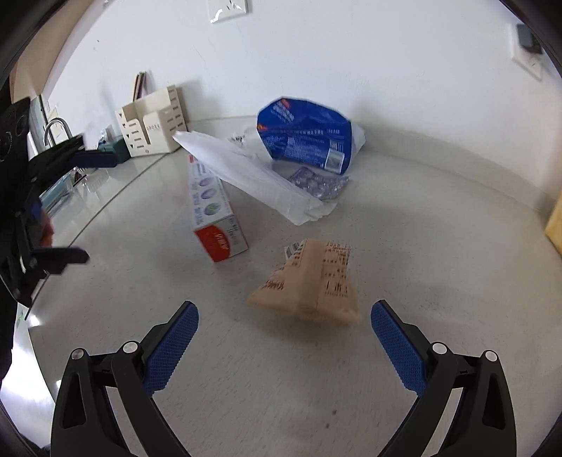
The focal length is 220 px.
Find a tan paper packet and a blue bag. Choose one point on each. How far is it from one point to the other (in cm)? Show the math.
Tan paper packet: at (311, 288), depth: about 13.4 cm
Blue bag: at (299, 130), depth: about 27.0 cm
Gap across the image: about 18.1 cm
Depth gap = 27.0 - 13.4 = 13.6 cm
Total distance = sqrt(gap across the image^2 + depth gap^2) = sqrt(18.1^2 + 13.6^2) = 22.6 cm
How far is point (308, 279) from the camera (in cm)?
13.8
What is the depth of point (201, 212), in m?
0.186
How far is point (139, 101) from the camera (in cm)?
38.5
